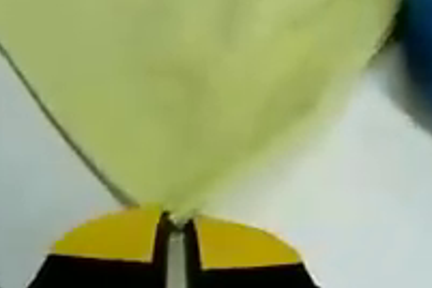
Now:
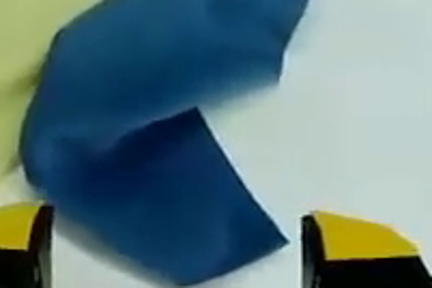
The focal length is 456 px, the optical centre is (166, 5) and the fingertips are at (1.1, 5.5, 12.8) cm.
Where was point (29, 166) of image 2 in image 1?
[426, 57]
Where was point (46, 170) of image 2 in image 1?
out of view
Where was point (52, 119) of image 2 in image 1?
out of view
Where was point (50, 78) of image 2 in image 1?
out of view
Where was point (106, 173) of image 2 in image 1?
out of view
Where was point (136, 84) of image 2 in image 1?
out of view
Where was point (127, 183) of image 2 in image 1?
out of view
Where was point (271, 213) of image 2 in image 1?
out of view
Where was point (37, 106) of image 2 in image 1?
out of view
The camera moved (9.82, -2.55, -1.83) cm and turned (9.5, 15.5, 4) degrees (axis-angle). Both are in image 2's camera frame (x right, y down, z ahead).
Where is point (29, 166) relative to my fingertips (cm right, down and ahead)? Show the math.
In image 1: (426, 57)
Lens distortion: too large to triangulate
Depth ≈ 15.7 cm
Right of the camera ≈ -5.1 cm
Down from the camera ≈ 6.0 cm
From the fingertips = (right, down, depth) - fingertips = (-5.1, 6.0, 15.7) - (1.1, 5.5, 12.8) = (-6.2, 0.5, 2.9) cm
Between the fingers? no
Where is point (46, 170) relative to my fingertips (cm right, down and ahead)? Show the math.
In image 1: out of view, so can't triangulate
Depth ≈ 15.6 cm
Right of the camera ≈ -4.4 cm
Down from the camera ≈ 6.1 cm
From the fingertips = (right, down, depth) - fingertips = (-4.4, 6.1, 15.6) - (1.1, 5.5, 12.8) = (-5.5, 0.6, 2.8) cm
Between the fingers? no
